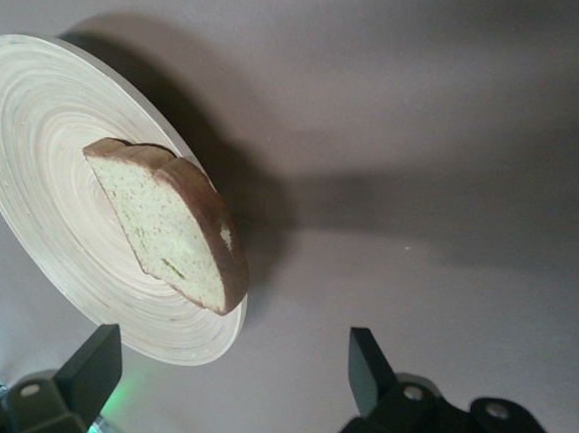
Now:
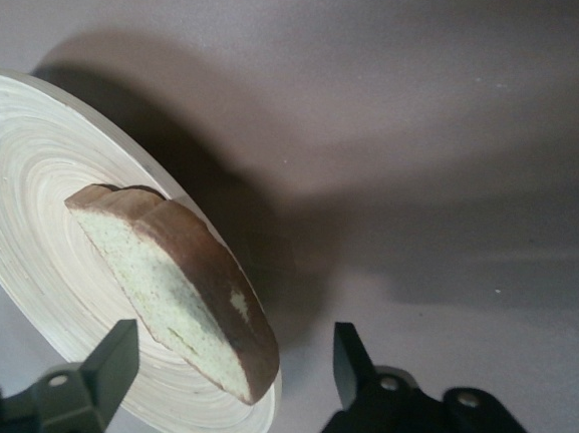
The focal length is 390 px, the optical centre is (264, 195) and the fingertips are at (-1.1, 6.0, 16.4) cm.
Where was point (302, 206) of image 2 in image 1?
[277, 174]
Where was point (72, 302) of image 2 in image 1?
[68, 238]
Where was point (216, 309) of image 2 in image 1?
[210, 239]
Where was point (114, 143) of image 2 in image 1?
[141, 108]
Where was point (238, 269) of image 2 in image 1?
[227, 212]
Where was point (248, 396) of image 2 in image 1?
[223, 307]
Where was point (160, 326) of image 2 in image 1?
[153, 258]
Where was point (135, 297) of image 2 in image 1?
[135, 233]
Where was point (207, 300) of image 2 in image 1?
[204, 231]
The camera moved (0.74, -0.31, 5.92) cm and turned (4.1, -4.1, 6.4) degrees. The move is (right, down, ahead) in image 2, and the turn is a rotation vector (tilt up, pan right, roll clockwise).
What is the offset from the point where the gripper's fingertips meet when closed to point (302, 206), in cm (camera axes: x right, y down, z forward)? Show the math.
In image 1: (277, 174)
Lens distortion: small
Without the rotation = (277, 174) rotated by (-4.1, 4.1, -6.4) degrees = (304, 199)
Disparity in y = 199 - 206 = -7 px, too small to triangulate
Estimated depth: about 18.8 cm
Right of the camera = (x - centre x) * depth / focal length = (302 - 264) * 18.8 / 390 = 1.8 cm
Down from the camera = (y - centre y) * depth / focal length = (206 - 195) * 18.8 / 390 = 0.5 cm
From the fingertips = (right, down, depth) - fingertips = (1.8, 0.5, 18.8) - (-1.1, 6.0, 16.4) = (2.9, -5.5, 2.4) cm
Would the fingertips close on that exact spot? no
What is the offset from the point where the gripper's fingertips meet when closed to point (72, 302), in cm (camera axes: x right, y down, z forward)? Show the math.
In image 1: (68, 238)
Lens distortion: small
Without the rotation = (68, 238) rotated by (-4.1, 4.1, -6.4) degrees = (107, 284)
Disparity in x = 107 - 72 = 35 px
Pixels from centre = 107 - 264 = -157 px
Depth = (focal length * move right - pixels from centre * move ahead) / disparity = (390 * 0.74 - (-157) * 5.92) / 35 = (288.6 - (-929.44)) / 35 = 1218.04 / 35 = 34.8 cm
Right of the camera: about -17.4 cm
Down from the camera: about 9.7 cm
From the fingertips = (right, down, depth) - fingertips = (-17.4, 9.7, 34.8) - (-1.1, 6.0, 16.4) = (-16.3, 3.7, 18.4) cm
Would the fingertips close on that exact spot? no
